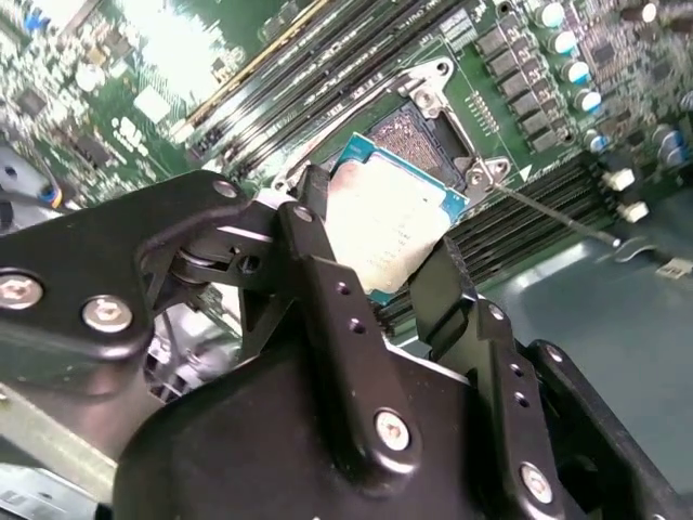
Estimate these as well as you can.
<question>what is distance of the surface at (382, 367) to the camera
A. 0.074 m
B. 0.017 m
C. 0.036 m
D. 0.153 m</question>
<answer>A.</answer>
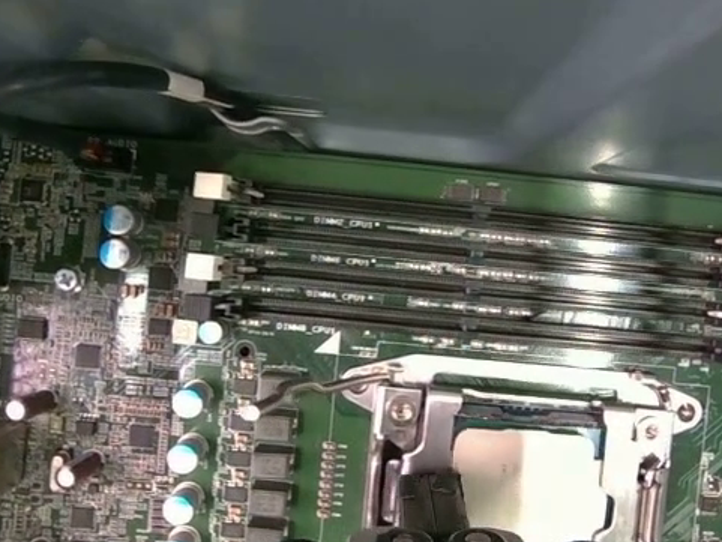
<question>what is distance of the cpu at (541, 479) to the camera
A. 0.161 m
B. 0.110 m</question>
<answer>A.</answer>
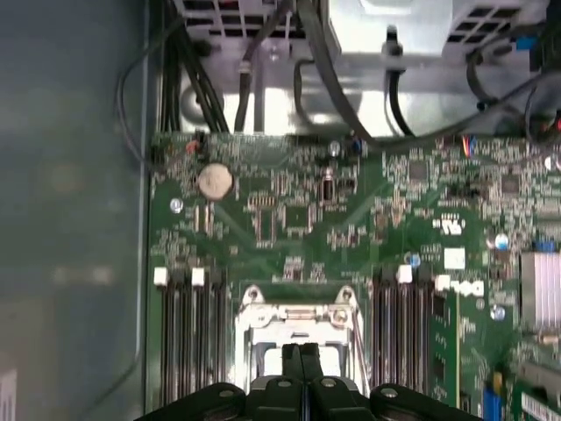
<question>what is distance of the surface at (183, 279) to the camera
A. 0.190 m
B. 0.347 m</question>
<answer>A.</answer>
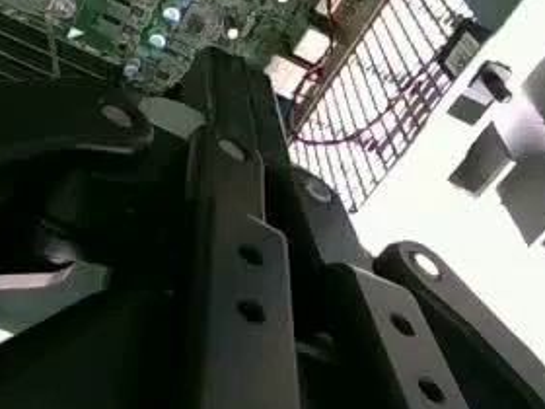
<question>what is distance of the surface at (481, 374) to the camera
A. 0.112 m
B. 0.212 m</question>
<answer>A.</answer>
